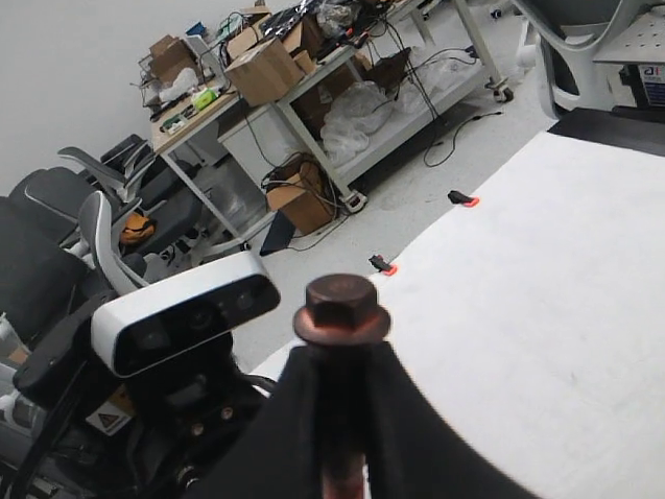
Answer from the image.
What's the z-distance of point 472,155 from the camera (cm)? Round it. 213
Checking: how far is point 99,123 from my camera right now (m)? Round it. 3.42
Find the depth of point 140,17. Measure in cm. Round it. 327
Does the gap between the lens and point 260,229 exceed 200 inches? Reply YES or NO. NO
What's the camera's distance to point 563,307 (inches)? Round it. 21
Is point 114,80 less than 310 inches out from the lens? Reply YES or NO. YES
